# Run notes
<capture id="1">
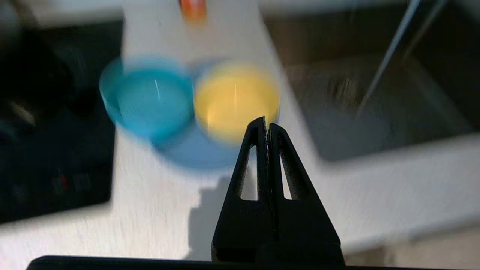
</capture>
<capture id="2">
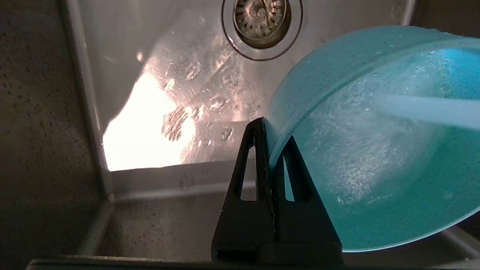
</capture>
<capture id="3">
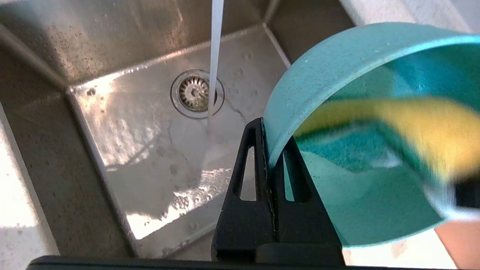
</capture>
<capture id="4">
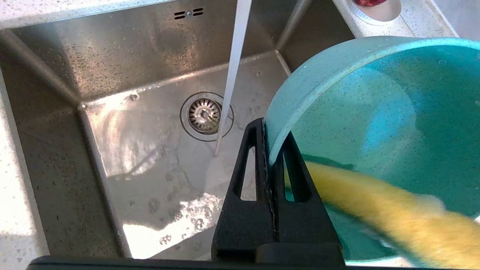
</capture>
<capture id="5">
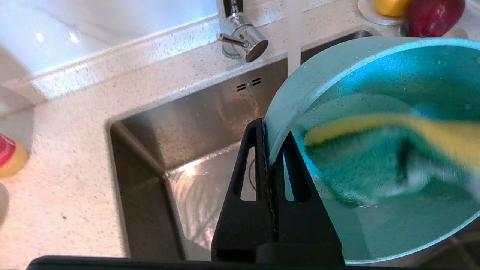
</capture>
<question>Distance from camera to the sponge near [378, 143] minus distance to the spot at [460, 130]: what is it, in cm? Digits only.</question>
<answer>2.5</answer>
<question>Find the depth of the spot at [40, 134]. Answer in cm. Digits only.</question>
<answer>38.0</answer>
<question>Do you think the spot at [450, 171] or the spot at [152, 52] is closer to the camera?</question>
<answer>spot at [450, 171]</answer>
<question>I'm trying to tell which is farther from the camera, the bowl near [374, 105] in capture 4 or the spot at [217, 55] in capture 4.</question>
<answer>spot at [217, 55] in capture 4</answer>
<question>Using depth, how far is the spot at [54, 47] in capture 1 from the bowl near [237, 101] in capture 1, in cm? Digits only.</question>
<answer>37.5</answer>
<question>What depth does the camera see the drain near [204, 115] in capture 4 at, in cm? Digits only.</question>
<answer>52.7</answer>
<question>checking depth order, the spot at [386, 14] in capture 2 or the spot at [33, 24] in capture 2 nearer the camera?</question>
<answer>spot at [33, 24] in capture 2</answer>
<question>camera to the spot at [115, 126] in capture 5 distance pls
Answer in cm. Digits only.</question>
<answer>39.1</answer>
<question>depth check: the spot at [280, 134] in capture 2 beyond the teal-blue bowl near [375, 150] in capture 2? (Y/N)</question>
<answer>N</answer>
